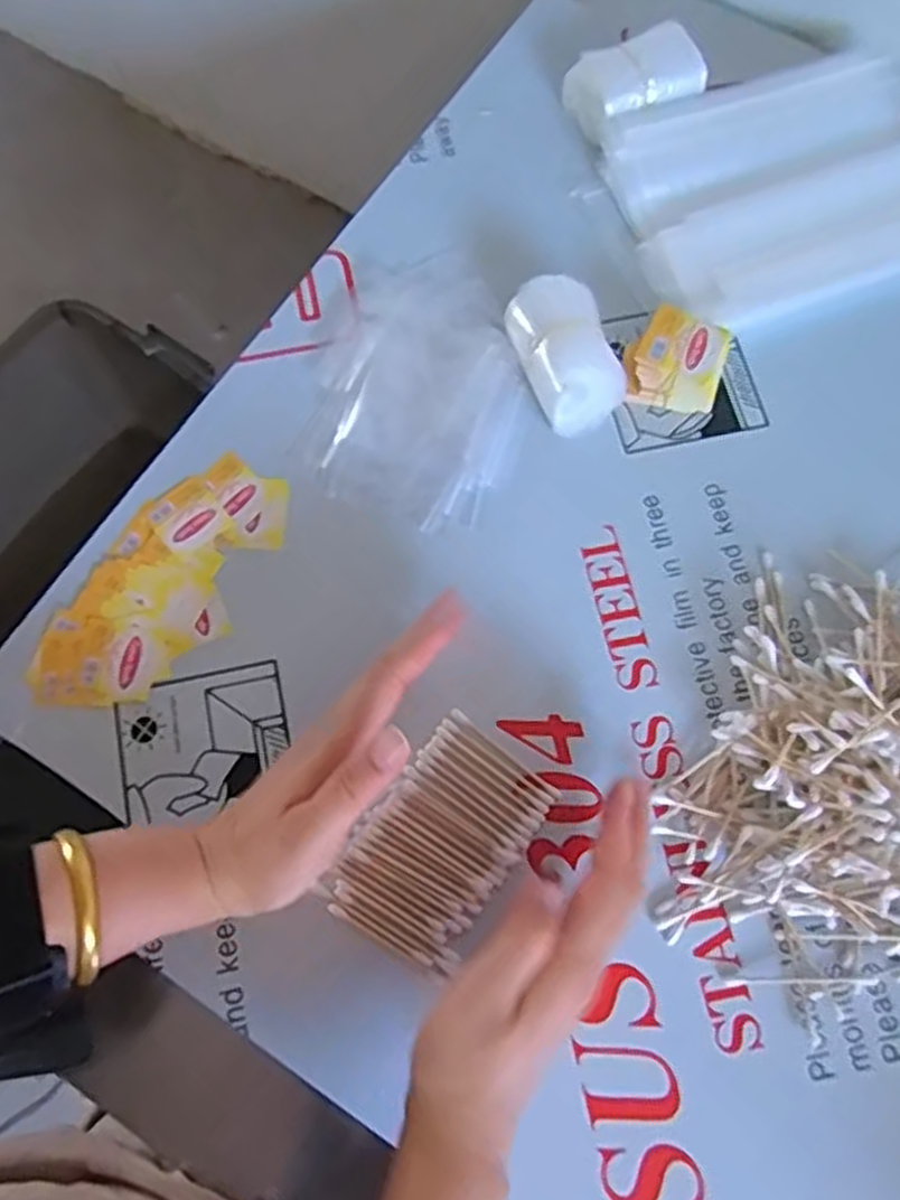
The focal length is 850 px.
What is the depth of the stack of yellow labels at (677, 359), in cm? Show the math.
Edges: (676, 307), (646, 407)
Real size: about 6.2 cm
Size in the image = sqrt((676 - 646)^2 + (407 - 307)^2) = 104 px
Distance from the camera = focal length * real size / size in the image = 850 * 6.2 / 104 = 50.7 cm
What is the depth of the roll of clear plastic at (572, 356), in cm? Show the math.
Edges: (533, 277), (598, 426)
Real size: about 9.6 cm
Size in the image = sqrt((598 - 533)^2 + (426 - 277)^2) = 163 px
Distance from the camera = focal length * real size / size in the image = 850 * 9.6 / 163 = 50.1 cm
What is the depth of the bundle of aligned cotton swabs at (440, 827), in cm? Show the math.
Edges: (500, 747), (377, 943)
Real size: about 11.9 cm
Size in the image = sqrt((500 - 377)^2 + (943 - 747)^2) = 231 px
Distance from the camera = focal length * real size / size in the image = 850 * 11.9 / 231 = 43.8 cm
